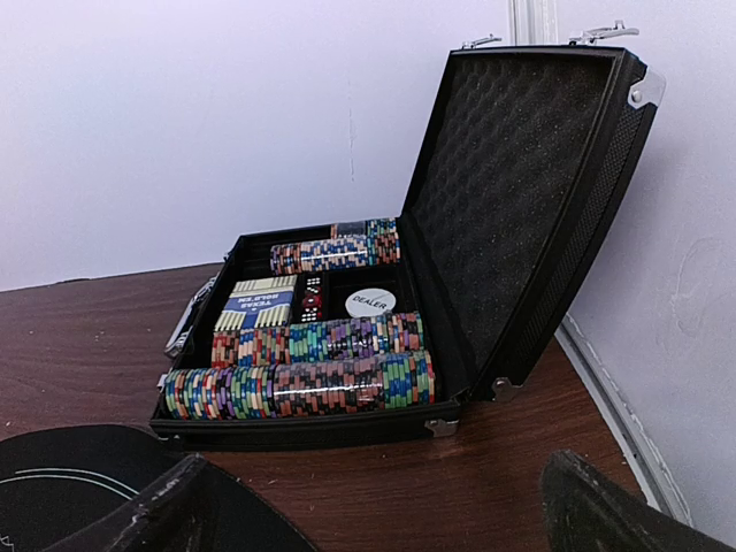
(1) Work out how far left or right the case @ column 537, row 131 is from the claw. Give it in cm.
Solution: 9.6 cm right
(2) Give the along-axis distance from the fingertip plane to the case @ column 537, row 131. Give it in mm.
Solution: approx. 162 mm
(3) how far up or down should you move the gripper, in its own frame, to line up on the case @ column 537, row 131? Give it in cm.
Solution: 8.2 cm up
